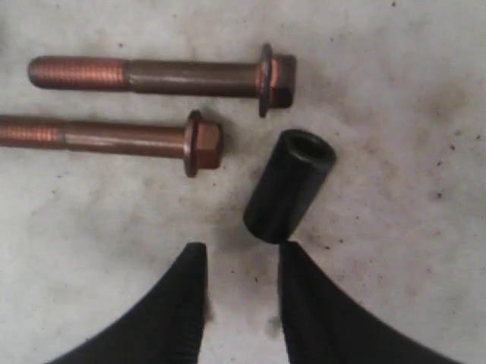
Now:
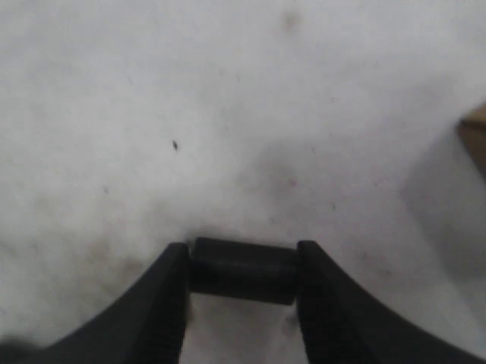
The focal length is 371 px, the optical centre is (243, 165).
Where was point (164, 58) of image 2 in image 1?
out of view
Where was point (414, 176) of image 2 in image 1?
out of view
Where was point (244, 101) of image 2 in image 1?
out of view
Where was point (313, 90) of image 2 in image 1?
out of view
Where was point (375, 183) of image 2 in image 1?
out of view
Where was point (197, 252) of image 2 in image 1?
moved
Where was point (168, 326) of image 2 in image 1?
on the gripper
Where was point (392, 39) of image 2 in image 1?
out of view
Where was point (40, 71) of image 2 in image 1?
out of view
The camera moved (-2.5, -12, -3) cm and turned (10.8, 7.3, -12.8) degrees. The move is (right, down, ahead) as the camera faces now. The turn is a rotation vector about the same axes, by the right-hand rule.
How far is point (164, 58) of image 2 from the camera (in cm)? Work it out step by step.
Match in image 1: out of view, so can't triangulate
Depth by eye: about 11.8 cm
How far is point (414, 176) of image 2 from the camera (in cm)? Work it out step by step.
Match in image 1: out of view, so can't triangulate
Depth by eye: about 13.3 cm
